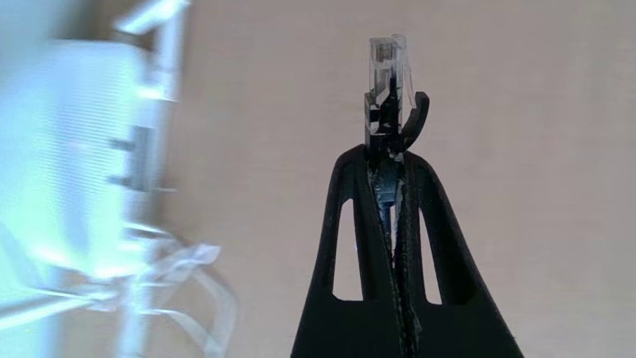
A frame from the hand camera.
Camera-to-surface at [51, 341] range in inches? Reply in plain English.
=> The distance between the lens and the surface at [51, 341] is 18.7 in.
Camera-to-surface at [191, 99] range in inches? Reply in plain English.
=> The distance between the lens and the surface at [191, 99] is 15.3 in.
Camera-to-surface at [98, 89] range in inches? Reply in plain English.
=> The distance between the lens and the surface at [98, 89] is 15.8 in.
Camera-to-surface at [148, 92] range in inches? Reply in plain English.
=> The distance between the lens and the surface at [148, 92] is 15.2 in.
